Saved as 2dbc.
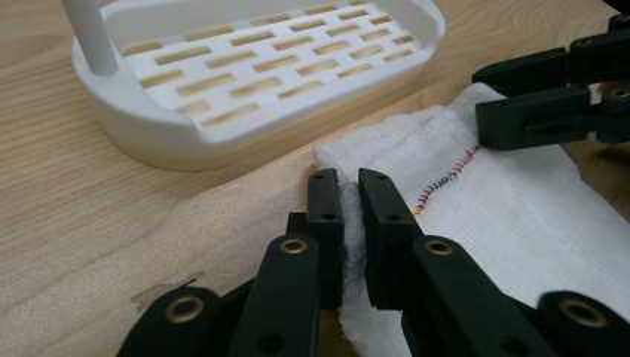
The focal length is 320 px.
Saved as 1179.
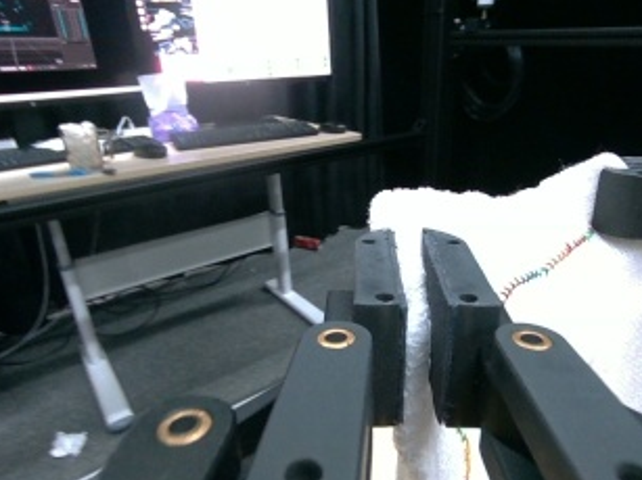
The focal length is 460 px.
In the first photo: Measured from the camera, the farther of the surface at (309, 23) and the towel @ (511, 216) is the surface at (309, 23).
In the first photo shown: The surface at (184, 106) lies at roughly 11.2 cm from the camera.
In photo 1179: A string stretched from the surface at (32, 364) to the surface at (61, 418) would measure 35.8 cm.
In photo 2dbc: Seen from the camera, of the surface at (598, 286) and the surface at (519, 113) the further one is the surface at (519, 113).
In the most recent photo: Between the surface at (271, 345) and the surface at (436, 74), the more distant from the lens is the surface at (271, 345).
